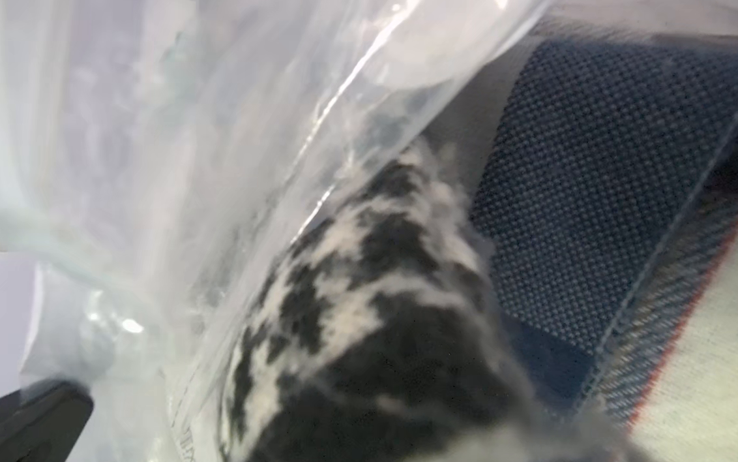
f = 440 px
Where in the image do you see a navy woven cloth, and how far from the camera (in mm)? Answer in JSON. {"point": [603, 186], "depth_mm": 125}
